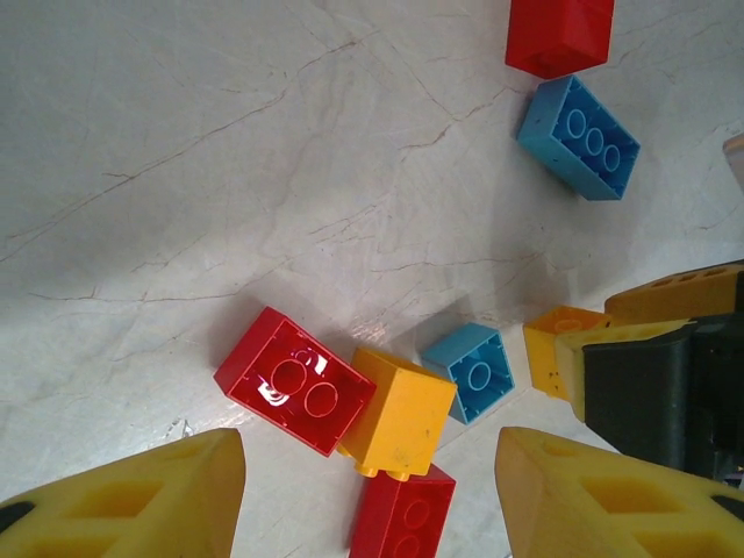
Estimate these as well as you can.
Q: If a hook dragged the blue lego near x=570, y=130 horizontally until it reached the nearer side edge of the picture, would it move right or left?
A: right
Q: On a slide of this picture viewed from its reverse side, which way from the blue lego near x=570, y=130 is the red lego near x=280, y=372, left or right?
A: right
